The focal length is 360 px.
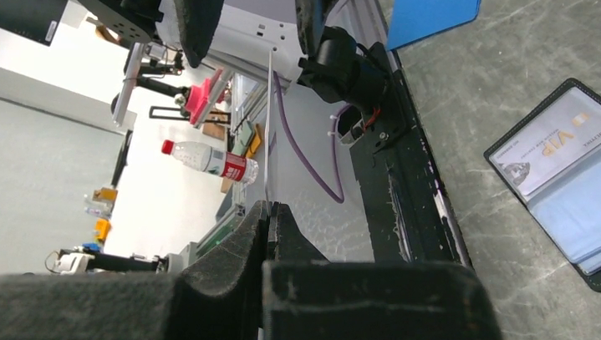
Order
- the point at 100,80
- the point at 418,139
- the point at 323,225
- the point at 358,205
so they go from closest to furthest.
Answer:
the point at 418,139 → the point at 358,205 → the point at 323,225 → the point at 100,80

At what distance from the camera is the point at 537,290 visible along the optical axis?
31.6 centimetres

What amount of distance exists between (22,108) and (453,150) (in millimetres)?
3529

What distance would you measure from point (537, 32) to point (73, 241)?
306.8cm

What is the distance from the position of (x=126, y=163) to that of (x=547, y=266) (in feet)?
9.89

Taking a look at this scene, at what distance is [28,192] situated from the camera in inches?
104.19

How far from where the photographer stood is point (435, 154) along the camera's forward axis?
449mm

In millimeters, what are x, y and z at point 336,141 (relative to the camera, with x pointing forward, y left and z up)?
(630, -61, 49)

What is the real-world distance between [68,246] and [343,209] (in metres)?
2.77

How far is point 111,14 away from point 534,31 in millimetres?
470

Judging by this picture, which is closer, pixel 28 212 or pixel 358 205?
pixel 358 205

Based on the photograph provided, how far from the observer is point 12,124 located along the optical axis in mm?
2802

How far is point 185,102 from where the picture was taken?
1.48 meters

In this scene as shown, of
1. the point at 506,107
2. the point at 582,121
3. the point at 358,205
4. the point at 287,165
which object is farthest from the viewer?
the point at 287,165

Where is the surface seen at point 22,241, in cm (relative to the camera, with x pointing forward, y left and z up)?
(249.2, 197.2, -51.1)

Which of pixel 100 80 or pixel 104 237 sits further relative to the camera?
pixel 100 80

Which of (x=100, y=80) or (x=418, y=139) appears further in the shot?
(x=100, y=80)

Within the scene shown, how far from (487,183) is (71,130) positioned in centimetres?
343.0

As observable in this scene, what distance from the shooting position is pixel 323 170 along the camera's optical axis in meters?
0.64

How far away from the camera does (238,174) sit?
2.816 ft

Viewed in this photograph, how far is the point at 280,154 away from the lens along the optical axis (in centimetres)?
80.5

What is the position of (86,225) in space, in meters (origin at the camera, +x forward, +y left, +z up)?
(2.745, 1.659, -0.428)

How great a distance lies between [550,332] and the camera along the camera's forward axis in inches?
11.81
